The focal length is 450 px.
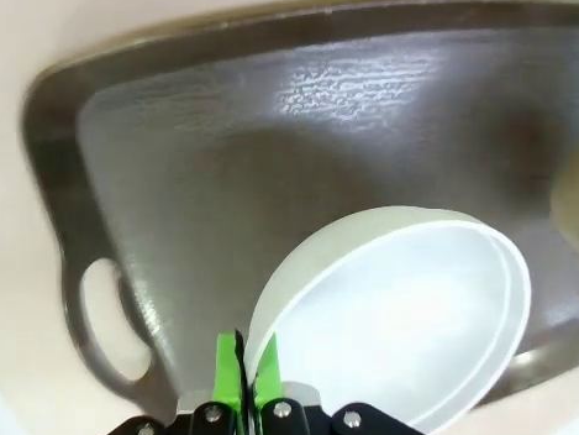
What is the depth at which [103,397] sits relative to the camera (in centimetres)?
28.1

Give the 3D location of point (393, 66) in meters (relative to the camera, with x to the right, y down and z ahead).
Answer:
(0.050, -0.073, 0.204)

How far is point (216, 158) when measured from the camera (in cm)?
21.4

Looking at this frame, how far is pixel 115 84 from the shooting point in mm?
188

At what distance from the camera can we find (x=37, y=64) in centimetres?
18.1

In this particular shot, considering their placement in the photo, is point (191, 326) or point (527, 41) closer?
point (527, 41)

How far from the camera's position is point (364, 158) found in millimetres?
225

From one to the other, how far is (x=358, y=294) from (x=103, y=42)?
157 millimetres

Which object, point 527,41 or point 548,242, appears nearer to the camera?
point 527,41

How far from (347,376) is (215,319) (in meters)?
0.10

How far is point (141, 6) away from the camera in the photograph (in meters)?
0.18

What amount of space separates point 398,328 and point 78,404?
24.0 cm

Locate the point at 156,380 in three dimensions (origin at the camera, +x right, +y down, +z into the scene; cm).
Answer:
(-8.5, 10.4, 26.6)

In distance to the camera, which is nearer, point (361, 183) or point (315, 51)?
point (315, 51)

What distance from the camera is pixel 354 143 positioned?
221 mm

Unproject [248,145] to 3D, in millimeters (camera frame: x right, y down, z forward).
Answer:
(-20, -35, 213)

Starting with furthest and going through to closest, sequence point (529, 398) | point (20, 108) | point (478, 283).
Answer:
point (529, 398), point (20, 108), point (478, 283)

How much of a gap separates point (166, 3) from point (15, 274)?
0.17m

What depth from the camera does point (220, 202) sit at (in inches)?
8.86

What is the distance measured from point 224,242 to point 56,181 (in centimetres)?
9.2

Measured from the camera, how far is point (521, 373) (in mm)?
317

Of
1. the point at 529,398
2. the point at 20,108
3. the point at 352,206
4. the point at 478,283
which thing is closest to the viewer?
the point at 478,283

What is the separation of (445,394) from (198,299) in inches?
5.65
